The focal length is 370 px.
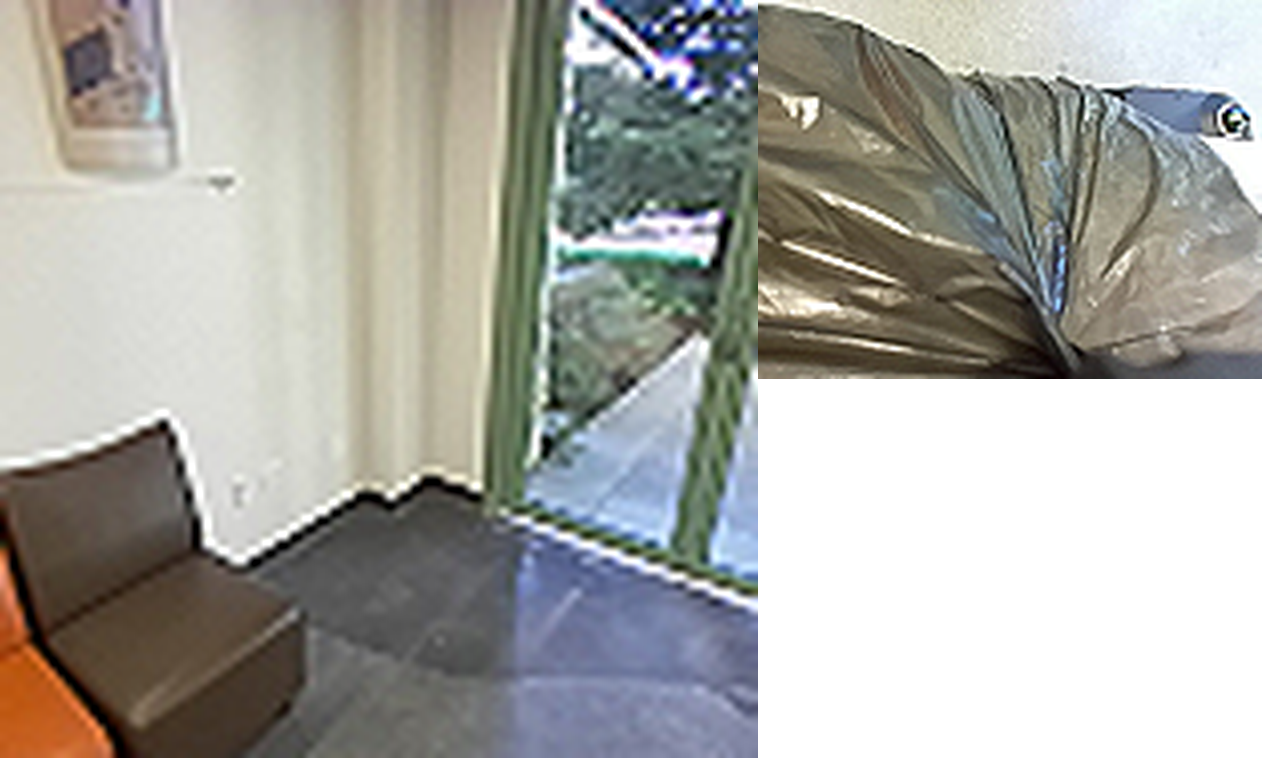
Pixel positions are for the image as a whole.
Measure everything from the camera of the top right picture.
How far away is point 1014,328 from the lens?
0.382ft

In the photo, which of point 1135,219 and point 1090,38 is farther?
point 1090,38

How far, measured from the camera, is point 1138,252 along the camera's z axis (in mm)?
132

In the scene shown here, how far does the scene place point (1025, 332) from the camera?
116mm

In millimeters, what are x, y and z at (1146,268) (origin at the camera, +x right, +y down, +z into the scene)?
(47, 27, 130)

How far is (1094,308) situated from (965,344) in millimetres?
44

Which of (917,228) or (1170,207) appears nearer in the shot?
(917,228)

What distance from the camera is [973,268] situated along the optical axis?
117 millimetres

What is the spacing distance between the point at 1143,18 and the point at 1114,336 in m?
1.042

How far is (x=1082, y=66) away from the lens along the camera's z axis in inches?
35.61

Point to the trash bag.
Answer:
[792,252]

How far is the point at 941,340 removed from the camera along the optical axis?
11.8 cm

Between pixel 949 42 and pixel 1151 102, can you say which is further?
pixel 949 42

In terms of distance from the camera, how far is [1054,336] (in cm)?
11.2

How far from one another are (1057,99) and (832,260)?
11.2 centimetres

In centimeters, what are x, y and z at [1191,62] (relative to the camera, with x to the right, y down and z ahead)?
(48.1, -33.9, 101.8)

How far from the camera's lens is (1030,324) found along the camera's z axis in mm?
116
